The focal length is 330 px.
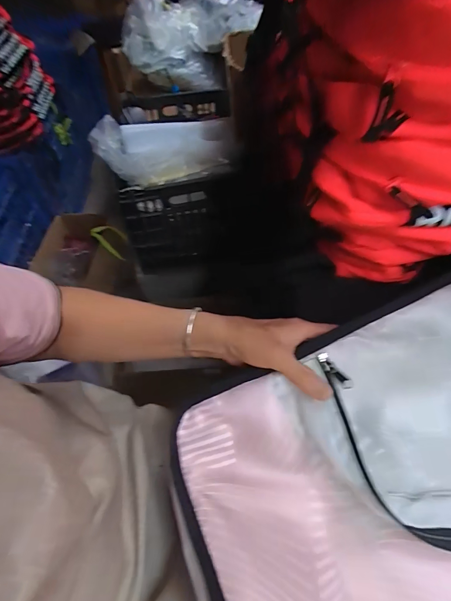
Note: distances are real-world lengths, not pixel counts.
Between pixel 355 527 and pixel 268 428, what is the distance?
0.359 feet

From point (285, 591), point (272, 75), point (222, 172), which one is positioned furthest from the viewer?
point (222, 172)

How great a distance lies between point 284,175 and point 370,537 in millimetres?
641

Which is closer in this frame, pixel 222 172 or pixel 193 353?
pixel 193 353

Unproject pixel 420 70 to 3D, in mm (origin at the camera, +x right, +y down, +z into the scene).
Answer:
(149, -175, 254)

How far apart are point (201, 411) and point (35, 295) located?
0.201 m

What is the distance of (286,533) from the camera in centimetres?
29.2

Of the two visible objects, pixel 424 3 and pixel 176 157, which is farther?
pixel 176 157

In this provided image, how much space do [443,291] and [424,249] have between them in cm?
7.9

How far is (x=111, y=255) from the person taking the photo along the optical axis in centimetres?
127.9

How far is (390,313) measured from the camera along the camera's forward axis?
1.133 ft

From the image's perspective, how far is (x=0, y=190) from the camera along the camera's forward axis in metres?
1.215

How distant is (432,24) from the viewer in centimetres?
23.3

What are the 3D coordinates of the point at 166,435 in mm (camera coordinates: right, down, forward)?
(-81, 185, 459)

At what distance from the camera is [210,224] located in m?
0.842

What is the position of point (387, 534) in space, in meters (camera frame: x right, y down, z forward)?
(0.139, 0.202, 0.287)

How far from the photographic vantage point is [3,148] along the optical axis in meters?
1.228

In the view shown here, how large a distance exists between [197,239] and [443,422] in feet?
2.214

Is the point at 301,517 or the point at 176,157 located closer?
the point at 301,517

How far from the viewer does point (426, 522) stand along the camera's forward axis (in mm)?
283

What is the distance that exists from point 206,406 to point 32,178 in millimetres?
1385

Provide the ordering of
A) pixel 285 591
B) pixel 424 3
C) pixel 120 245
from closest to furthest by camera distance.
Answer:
pixel 424 3 → pixel 285 591 → pixel 120 245

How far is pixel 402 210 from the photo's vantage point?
361mm
